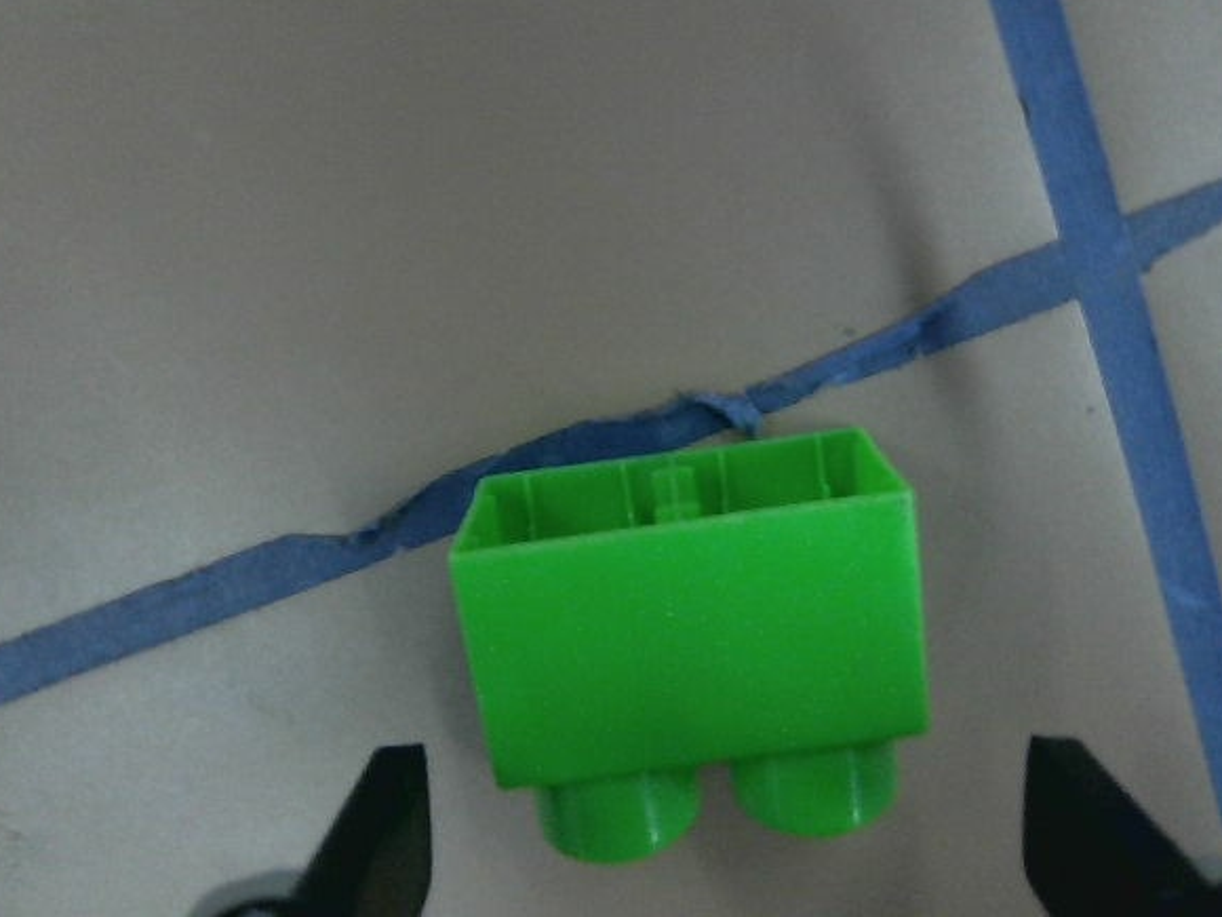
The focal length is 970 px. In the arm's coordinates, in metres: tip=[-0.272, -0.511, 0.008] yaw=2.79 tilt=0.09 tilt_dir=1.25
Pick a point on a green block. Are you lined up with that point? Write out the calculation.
Green block: pixel (696, 631)
Where the gripper would land: (723, 770)
Error right in the image ≈ -0.006 m
Error up in the image ≈ 0.033 m
Image right, in the arm's axes = (cos(yaw), sin(yaw)) = (cos(2.79), sin(2.79)) = (-0.939, 0.344)
Image up, in the arm's axes = (-sin(yaw), cos(yaw)) = (-0.344, -0.939)
Move = error right × image right + error up × image up = -0.006 × (-0.939, 0.344) + 0.033 × (-0.344, -0.939) = (-0.006, -0.033) m
New position = tip + move = (-0.272, -0.511) + (-0.006, -0.033) = (-0.278, -0.544) m
Distance to move = √((-0.006)² + (-0.033)²) = 0.034 m
Lined up (within 0.02 m)? 0.034 ≥ 0.02, so no
